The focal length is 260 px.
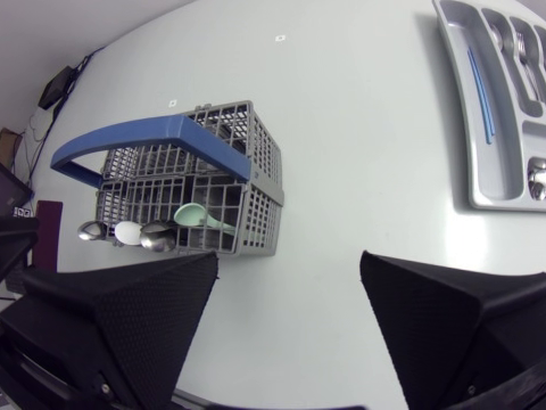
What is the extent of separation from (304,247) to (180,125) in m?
0.22

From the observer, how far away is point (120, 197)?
27.1 cm

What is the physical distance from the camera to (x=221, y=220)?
225mm

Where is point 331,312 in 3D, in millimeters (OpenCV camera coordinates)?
(69, 131, 288)

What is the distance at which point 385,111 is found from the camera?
316 millimetres

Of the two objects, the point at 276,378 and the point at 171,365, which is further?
the point at 276,378

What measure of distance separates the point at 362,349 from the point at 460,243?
6.95 inches

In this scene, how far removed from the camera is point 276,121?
36.3cm

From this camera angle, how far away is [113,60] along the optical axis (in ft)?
1.96

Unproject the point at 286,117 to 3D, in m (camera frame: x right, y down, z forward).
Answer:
(0.018, -0.126, 0.360)

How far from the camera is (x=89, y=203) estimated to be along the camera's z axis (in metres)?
0.47

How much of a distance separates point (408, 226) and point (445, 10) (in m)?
0.38

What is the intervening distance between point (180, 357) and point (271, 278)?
0.825 feet

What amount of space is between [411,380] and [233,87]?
443mm

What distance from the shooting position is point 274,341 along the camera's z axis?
302 mm

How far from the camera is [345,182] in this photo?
31.5 cm

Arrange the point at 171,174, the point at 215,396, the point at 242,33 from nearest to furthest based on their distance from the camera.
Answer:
1. the point at 171,174
2. the point at 215,396
3. the point at 242,33

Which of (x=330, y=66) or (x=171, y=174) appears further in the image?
(x=330, y=66)

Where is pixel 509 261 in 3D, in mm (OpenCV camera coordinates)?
(300, 79, 223)

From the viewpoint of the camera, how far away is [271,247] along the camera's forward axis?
306 millimetres

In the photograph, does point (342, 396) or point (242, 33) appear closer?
point (342, 396)

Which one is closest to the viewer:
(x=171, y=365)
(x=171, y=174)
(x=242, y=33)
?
(x=171, y=365)

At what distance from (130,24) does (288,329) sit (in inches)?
36.77
